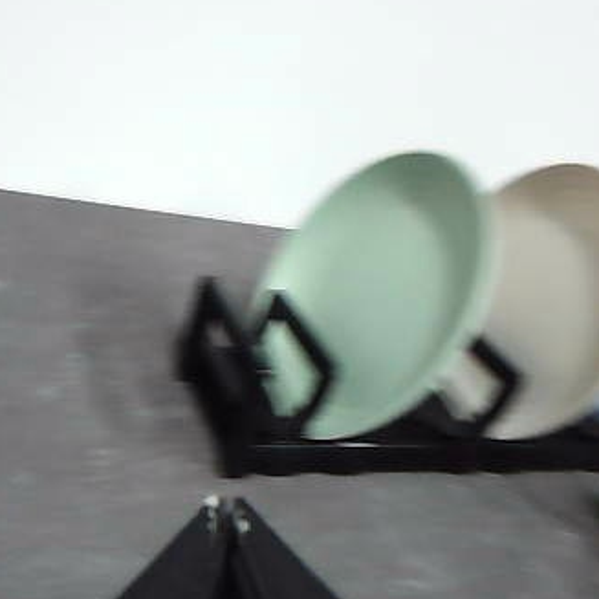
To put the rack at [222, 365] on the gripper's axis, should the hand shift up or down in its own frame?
down

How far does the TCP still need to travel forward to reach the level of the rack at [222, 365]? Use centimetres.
about 38.2 cm

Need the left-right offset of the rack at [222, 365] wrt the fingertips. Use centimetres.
left by 0.2 cm

